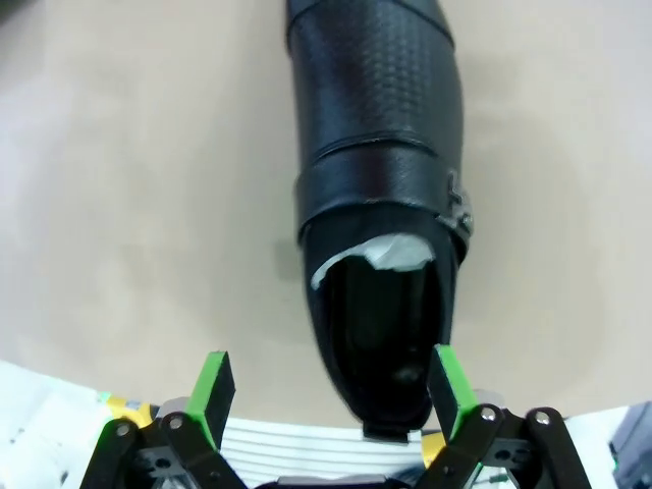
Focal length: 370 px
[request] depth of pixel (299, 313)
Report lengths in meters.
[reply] It's about 0.257 meters away.
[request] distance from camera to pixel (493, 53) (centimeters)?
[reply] Roughly 17.2 centimeters.
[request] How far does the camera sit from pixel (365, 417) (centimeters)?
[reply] That's 15.6 centimeters.
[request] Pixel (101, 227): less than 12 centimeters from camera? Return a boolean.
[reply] False
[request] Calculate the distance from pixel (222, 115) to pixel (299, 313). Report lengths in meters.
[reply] Roughly 0.142 meters.
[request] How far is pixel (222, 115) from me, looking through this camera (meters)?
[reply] Roughly 0.209 meters.
